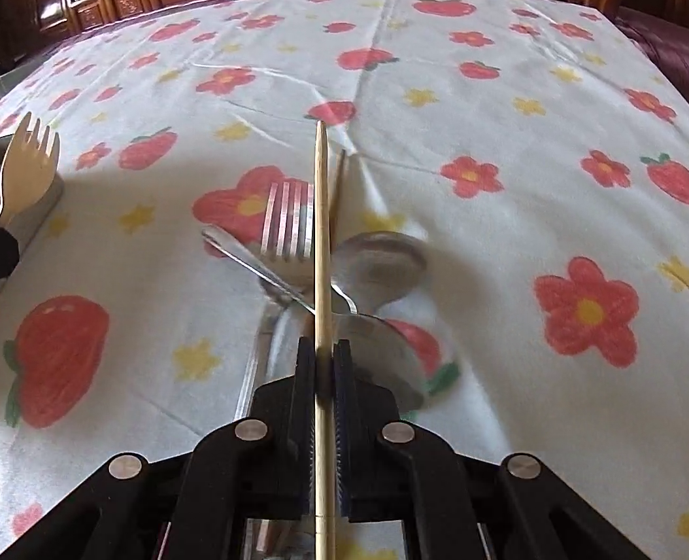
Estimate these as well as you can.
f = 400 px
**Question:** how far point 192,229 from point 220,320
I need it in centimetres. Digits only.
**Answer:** 6.5

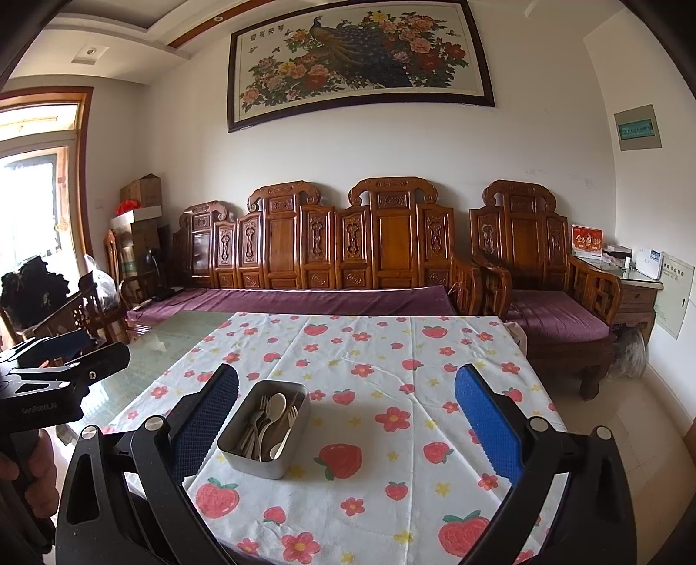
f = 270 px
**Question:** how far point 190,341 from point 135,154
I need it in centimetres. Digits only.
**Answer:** 240.5

